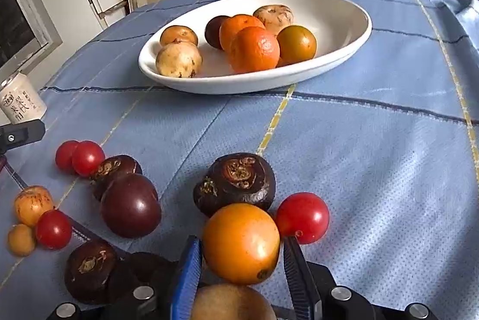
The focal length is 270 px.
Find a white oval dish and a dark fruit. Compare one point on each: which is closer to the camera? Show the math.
White oval dish: pixel (339, 23), depth ~ 26.0 cm
Dark fruit: pixel (238, 178), depth ~ 14.6 cm
Comparison: 14.6 < 26.0
Closer: dark fruit
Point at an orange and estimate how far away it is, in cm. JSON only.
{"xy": [255, 50], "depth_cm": 19.1}
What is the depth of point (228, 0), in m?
0.332
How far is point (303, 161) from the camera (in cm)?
16.8
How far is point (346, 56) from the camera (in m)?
0.188
